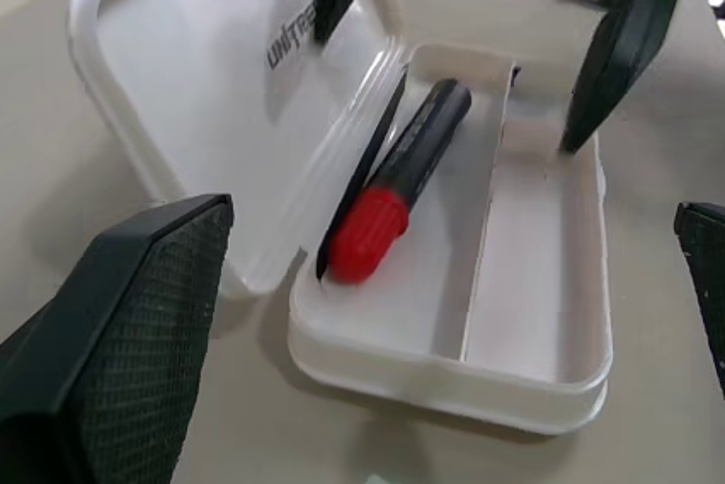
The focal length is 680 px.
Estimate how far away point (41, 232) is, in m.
0.215
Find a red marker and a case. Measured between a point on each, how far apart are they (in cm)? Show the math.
Red marker: pixel (378, 218), depth ≈ 22.1 cm
Case: pixel (480, 321), depth ≈ 20.3 cm
Gap in the image plane ≈ 4.3 cm
Depth gap = 22.1 - 20.3 = 1.8 cm
Distance = sqrt(gap in the image plane^2 + depth gap^2) = sqrt(4.3^2 + 1.8^2) = 4.7 cm
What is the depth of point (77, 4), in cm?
15.1
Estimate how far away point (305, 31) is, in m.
0.248
